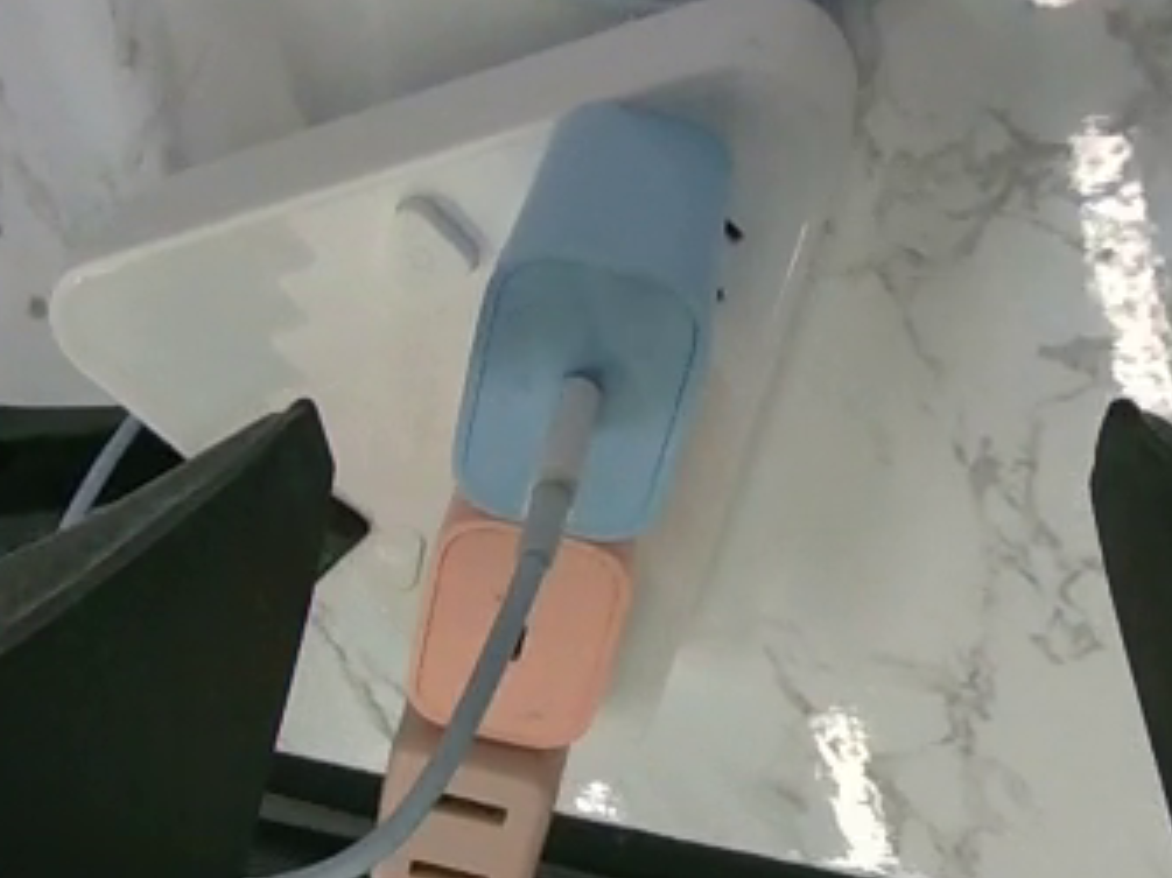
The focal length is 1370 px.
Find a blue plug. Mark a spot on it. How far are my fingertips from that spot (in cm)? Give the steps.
Where the fingertips would meet: pixel (707, 443), depth ≈ 14.9 cm
Blue plug: pixel (603, 281), depth ≈ 16.1 cm
Forward = object depth - fingertip depth = 16.1 - 14.9 = 1.2 cm
Right of the fingertips ≈ -1.2 cm
Down from the fingertips ≈ -1.7 cm
Straight-line distance = √(forward² + right² + down²) = √(1.2² + (-1.2)² + (-1.7)²) = 2.4 cm
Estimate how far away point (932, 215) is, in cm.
22.0
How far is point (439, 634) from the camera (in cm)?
19.2
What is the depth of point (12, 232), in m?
0.378
